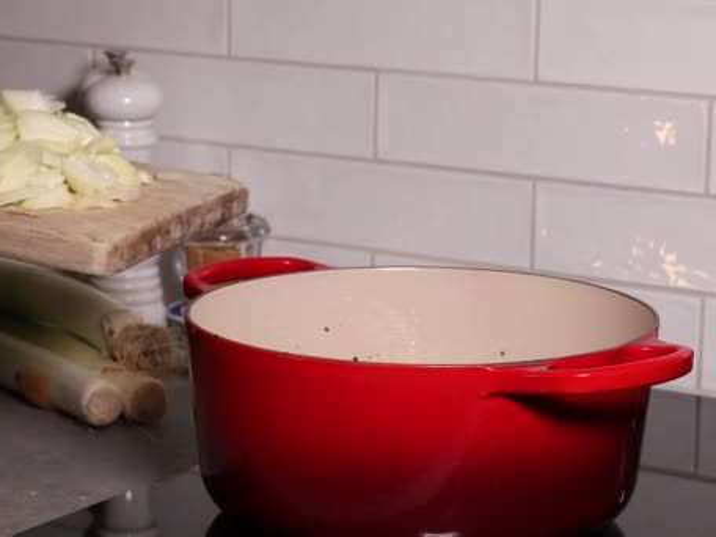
- Say which is nearer to the lens: the cream colored pot interior or the white ceramic pepper grinder.
= cream colored pot interior
- I need the length of the cream colored pot interior. In cm, please. No need to be exact. Leave out the unit.
= 26
- Please compare the pot handle at (599,371) and the jar lid and say which is nearer to the camera.
= pot handle
